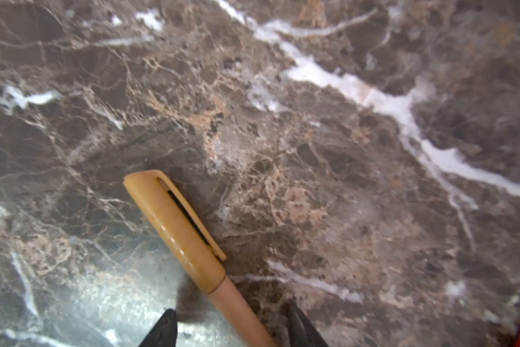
On the wrist cam picture, the tan cap at x=175, y=224 is away from where the fingers aim, vertically, by 33 mm up.
To reach the tan cap at x=175, y=224, the hand has to go left.
To be level with the tan cap at x=175, y=224, the gripper must still advance 11 mm.
